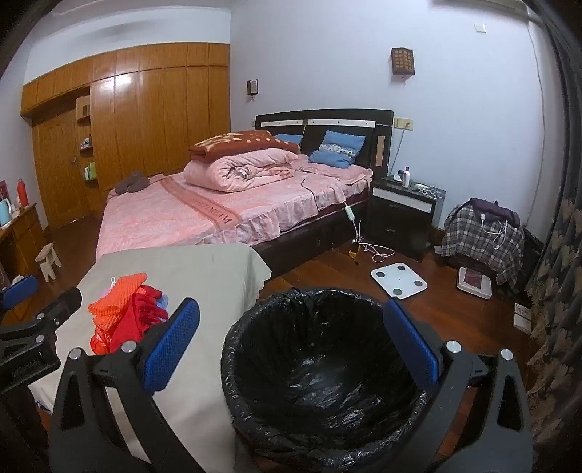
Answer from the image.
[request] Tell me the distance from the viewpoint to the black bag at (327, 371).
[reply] ~437 millimeters
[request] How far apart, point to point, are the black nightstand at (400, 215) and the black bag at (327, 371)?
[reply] ~1246 millimeters
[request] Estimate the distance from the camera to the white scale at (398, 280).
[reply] ~1210 millimeters
